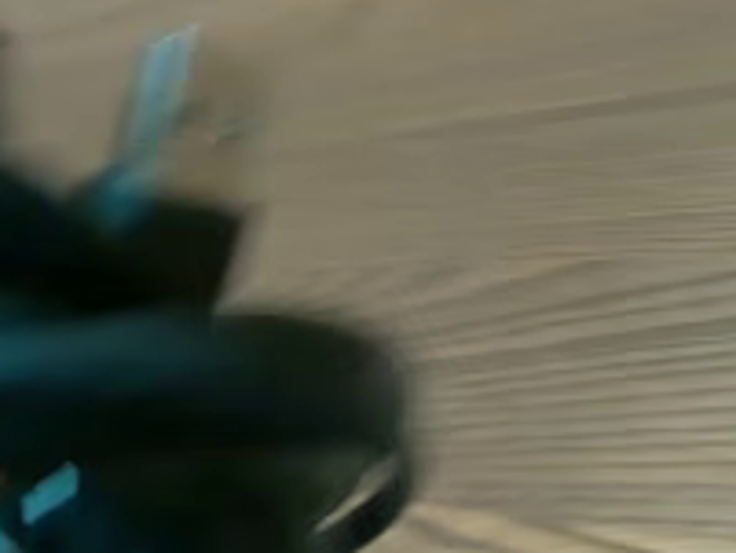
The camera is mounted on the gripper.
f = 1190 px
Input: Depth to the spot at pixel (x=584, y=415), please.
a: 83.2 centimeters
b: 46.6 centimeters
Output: b
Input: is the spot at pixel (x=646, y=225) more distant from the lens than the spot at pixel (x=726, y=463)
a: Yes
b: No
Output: a
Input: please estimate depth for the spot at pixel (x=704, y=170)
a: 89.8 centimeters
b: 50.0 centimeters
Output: b
